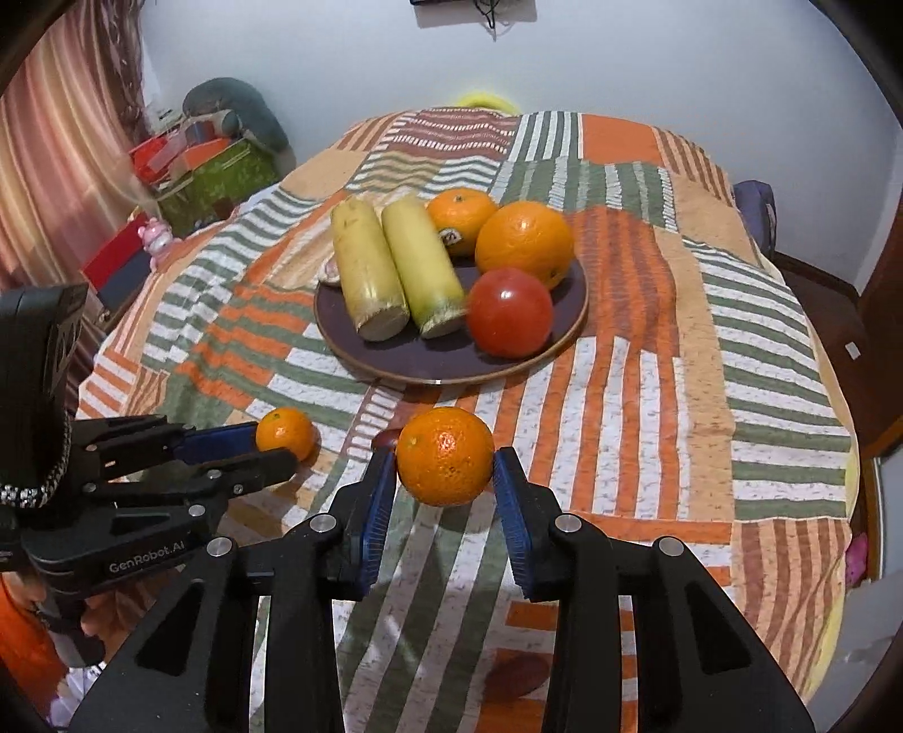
If this picture were projected onto a translucent screen, which side would the smaller stickered orange at x=289, y=428 be on for someone watching from behind it: right or left?
=> right
Should a gripper that must stay clear of the smaller stickered orange at x=289, y=428 avoid moving left from the red tomato at x=509, y=306, as seen by the camera?
=> yes
Turn the image a quarter turn counterclockwise. Which of the smaller stickered orange at x=289, y=428 or the big orange at x=525, y=235 would then be further right?
=> the smaller stickered orange
Were the photo printed and hung upside down on a wall, which of the smaller stickered orange at x=289, y=428 or the red tomato at x=509, y=306 would be seen nearer the floor?
=> the red tomato
